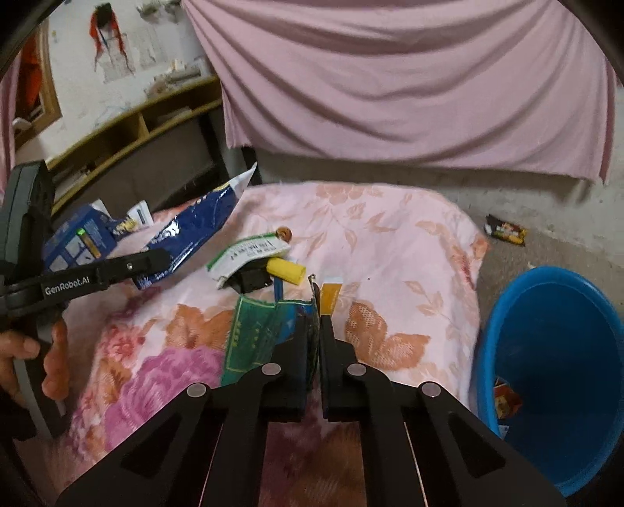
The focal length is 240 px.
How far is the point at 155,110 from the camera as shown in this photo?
28.31 inches

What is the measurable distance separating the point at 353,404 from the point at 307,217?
20.3 cm

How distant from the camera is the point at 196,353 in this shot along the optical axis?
0.139 meters

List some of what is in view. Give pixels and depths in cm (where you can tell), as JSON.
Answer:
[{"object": "blue bin", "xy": [553, 370]}, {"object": "dark wrapper", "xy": [505, 230], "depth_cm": 79.4}, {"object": "blue box", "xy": [78, 242]}, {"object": "orange card", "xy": [330, 298], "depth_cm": 16.8}, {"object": "yellow roll", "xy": [286, 269], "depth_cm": 18.5}]

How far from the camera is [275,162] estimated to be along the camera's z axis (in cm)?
124.4

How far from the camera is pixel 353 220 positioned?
224 millimetres

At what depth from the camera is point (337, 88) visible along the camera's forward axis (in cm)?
74.3

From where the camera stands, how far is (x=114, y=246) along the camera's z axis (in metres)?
0.267

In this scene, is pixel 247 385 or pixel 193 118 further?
pixel 193 118

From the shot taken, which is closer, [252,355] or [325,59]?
[252,355]

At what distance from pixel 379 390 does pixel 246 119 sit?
3.860 feet

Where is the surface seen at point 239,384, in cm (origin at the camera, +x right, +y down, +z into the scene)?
(-2.3, 4.0, 6.8)

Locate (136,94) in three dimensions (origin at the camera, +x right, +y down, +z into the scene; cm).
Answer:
(-87.6, -84.2, 75.4)

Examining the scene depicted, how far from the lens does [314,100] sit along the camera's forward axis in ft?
2.595

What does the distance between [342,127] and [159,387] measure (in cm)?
97.2

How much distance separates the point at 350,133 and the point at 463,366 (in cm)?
91.9

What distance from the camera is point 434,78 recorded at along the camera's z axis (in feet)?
1.864

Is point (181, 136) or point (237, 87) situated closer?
point (237, 87)
